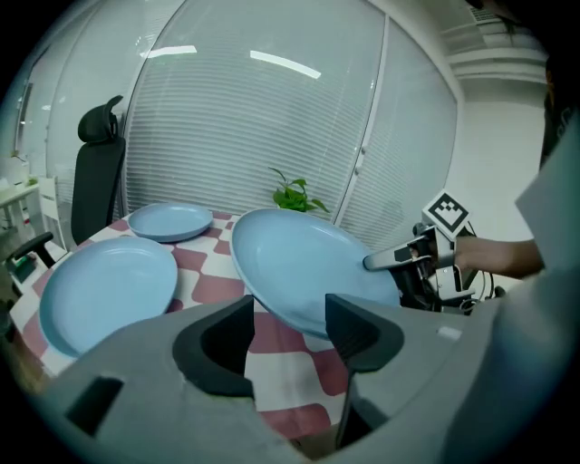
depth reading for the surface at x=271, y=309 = 3.5 inches
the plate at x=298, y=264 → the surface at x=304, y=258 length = 0.6 inches
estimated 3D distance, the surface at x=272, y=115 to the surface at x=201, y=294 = 24.9 inches
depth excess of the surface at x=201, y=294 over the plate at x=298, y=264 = 1.2 inches
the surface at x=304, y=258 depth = 6.8 inches
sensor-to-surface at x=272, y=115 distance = 17.9 inches
